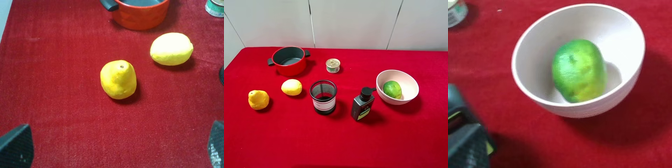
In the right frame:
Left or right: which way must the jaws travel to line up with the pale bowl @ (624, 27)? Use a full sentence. To bring the tool in line with the pale bowl @ (624, 27), nudge it right.
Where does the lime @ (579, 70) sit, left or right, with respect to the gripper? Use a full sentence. To bring the tool in line with the lime @ (579, 70), nudge it left.
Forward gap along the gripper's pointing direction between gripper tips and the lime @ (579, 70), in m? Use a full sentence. To be level with the lime @ (579, 70), the gripper must still advance 0.269 m.
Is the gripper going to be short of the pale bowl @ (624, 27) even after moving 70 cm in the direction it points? No
